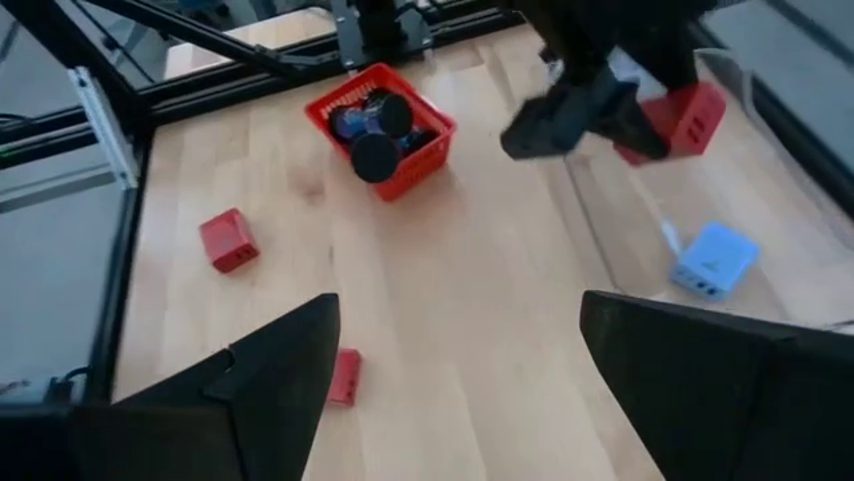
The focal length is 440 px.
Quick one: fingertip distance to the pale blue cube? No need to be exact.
Something like 35 cm.
